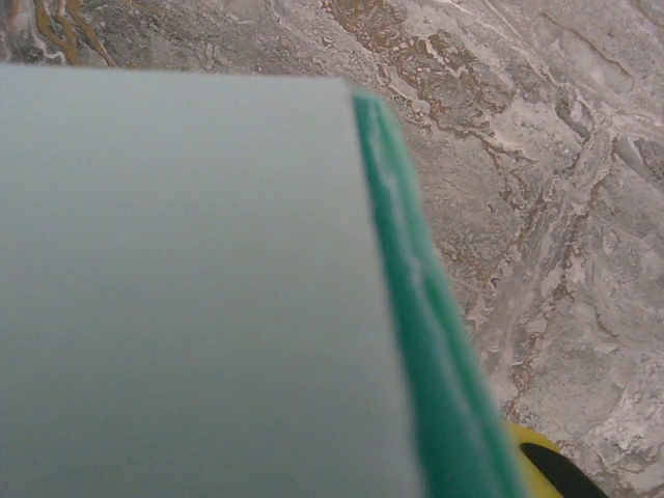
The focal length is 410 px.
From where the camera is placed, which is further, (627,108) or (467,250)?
(627,108)

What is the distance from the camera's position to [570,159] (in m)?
0.202

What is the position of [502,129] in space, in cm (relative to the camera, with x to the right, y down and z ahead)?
(8.0, -5.7, 19.0)

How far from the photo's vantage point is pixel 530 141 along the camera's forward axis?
19.5 centimetres

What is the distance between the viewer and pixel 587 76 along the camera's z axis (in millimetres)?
212

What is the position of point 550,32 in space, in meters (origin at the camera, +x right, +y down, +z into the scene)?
(0.112, -0.112, 0.207)

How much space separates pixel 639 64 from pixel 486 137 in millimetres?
120

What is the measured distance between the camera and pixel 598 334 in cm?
19.5

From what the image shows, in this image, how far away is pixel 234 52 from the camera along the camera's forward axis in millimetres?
155

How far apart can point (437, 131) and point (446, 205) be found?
0.034 meters

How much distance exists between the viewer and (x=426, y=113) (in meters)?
0.179

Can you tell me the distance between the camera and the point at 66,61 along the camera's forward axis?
136mm

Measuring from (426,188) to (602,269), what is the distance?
10.4 cm

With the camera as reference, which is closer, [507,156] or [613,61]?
[507,156]

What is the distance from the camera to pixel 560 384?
0.185 meters

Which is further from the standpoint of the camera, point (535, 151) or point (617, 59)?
point (617, 59)

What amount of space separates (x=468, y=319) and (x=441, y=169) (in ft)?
0.216

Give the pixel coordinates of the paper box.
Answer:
(176, 291)
